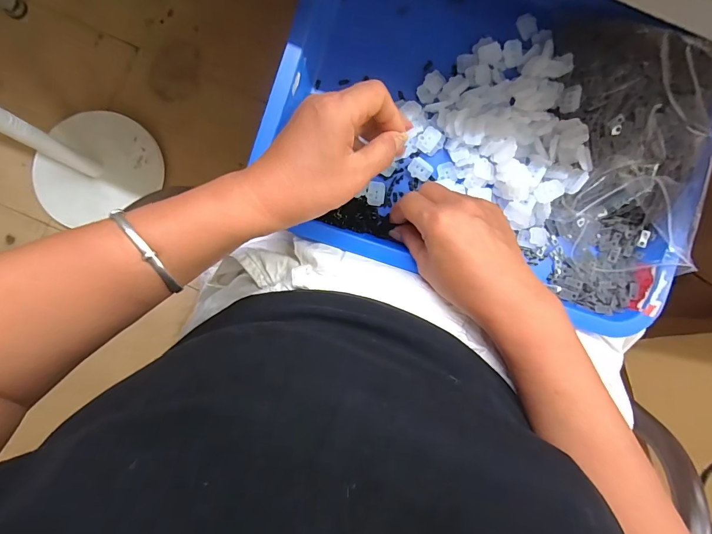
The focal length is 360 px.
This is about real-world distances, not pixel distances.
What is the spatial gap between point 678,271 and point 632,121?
13.7 cm

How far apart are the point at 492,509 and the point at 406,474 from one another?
0.040m

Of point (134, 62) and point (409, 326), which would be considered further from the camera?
point (134, 62)

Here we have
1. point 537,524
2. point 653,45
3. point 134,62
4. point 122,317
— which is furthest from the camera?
point 134,62

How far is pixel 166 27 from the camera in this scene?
36.40 inches

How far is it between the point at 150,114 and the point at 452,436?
1.039 m

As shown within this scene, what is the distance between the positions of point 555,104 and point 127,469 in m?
0.395

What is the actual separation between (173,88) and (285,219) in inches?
34.70

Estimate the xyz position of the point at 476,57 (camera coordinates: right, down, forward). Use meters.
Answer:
(0.110, -0.191, 0.326)

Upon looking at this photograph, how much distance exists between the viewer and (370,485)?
14.6 cm

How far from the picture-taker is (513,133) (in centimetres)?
30.8

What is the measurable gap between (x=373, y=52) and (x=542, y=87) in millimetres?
158

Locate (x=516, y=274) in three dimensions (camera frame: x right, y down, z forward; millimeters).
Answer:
(111, 5, 246)

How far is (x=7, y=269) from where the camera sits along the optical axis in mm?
197

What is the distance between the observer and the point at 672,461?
1.039 ft

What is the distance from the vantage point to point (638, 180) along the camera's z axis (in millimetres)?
308

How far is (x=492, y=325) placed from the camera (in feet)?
0.814

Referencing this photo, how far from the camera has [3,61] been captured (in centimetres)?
90.8

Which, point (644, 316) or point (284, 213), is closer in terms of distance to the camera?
point (284, 213)

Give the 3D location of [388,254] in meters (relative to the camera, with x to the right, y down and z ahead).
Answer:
(0.028, -0.011, 0.317)

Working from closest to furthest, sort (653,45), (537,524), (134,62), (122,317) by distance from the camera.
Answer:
(537,524) → (122,317) → (653,45) → (134,62)

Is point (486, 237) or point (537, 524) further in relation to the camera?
point (486, 237)

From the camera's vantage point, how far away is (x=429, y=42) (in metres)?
0.346
